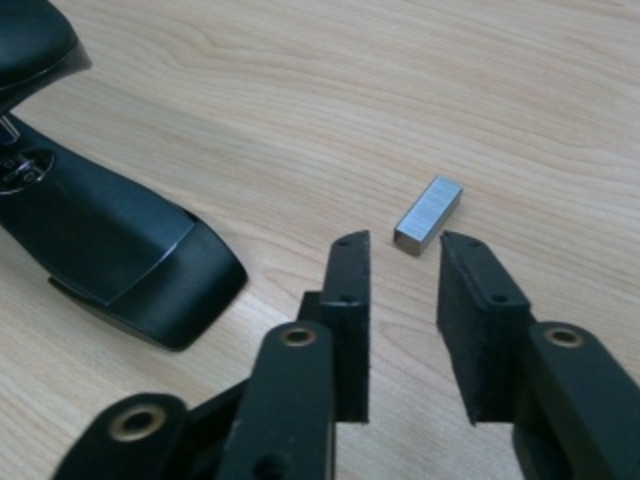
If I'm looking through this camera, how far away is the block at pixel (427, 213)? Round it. 18 cm.
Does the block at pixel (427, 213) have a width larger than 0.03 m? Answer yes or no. No.
